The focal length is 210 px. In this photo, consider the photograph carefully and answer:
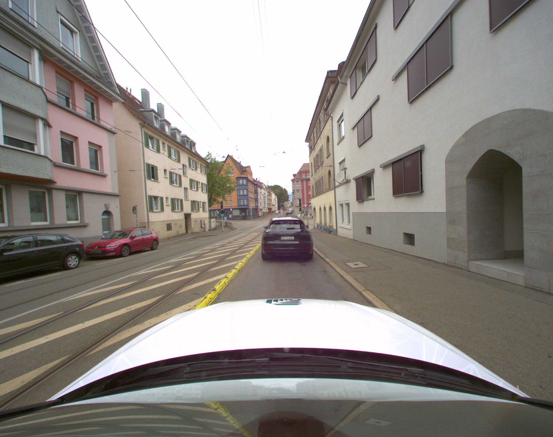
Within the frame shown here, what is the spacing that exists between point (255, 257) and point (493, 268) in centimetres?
696

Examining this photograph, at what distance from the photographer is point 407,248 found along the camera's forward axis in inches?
286

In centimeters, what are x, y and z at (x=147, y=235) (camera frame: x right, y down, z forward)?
(-794, 103, 1341)

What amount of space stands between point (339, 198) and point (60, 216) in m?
17.2

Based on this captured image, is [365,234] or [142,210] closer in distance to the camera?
[365,234]

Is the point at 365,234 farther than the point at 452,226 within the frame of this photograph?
Yes

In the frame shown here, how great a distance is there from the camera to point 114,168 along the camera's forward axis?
52.6ft

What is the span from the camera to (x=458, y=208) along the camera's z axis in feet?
16.7

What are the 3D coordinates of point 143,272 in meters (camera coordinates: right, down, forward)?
(-4.23, 1.69, 6.92)

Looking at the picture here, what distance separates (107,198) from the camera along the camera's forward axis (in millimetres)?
15210

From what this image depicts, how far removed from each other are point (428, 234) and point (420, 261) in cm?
83

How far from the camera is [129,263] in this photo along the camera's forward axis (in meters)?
8.79

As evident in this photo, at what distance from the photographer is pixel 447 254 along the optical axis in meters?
5.48

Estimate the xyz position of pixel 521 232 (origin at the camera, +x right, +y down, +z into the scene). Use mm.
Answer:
(4349, 251, 3721)

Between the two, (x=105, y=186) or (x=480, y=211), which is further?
(x=105, y=186)

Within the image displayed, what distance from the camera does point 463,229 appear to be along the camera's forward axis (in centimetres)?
498

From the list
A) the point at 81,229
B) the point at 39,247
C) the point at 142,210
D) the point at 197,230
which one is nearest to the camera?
the point at 39,247

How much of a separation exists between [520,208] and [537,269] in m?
1.04

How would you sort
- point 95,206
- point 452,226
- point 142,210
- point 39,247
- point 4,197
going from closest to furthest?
1. point 452,226
2. point 39,247
3. point 4,197
4. point 95,206
5. point 142,210

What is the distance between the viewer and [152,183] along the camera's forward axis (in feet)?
67.4

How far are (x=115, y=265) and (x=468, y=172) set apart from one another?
38.9 feet

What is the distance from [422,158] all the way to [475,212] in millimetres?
2182

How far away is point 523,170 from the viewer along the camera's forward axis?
12.0ft
